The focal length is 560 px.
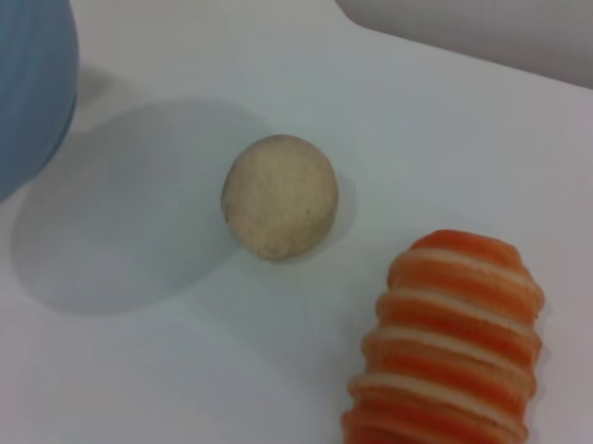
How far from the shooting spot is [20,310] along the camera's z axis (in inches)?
11.29

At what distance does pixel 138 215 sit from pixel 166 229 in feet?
0.071

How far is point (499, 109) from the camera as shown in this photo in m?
0.304

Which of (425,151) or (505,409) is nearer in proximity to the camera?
(505,409)

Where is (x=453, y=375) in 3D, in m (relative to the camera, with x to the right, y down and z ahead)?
(0.049, 0.050, 0.185)

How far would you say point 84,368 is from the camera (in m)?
0.260

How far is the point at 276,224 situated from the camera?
0.800ft

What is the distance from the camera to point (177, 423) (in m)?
0.236

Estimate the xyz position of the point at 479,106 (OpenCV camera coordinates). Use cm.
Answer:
(9.6, -6.4, 30.8)

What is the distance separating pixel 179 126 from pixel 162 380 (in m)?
0.164

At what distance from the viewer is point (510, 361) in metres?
0.192

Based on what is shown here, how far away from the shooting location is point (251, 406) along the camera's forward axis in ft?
0.768

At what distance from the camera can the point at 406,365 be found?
193 mm

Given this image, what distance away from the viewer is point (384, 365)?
199mm

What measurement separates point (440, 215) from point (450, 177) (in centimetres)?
2.5

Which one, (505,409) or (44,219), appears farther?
(44,219)

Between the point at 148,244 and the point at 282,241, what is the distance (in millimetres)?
87

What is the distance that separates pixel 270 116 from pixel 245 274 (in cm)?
11.0

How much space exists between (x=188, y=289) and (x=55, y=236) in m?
0.092

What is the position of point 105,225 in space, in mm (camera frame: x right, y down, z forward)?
(-109, 1, 310)

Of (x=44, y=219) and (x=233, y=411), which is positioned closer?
(x=233, y=411)
